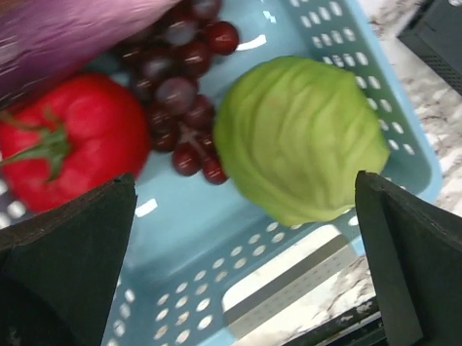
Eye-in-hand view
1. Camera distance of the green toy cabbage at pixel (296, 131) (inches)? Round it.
Roughly 7 in.
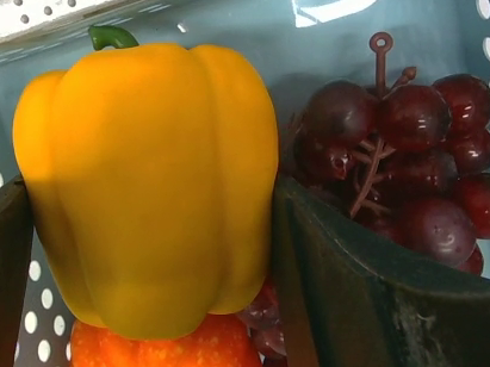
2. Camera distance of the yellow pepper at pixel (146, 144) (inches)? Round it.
Roughly 4 in.
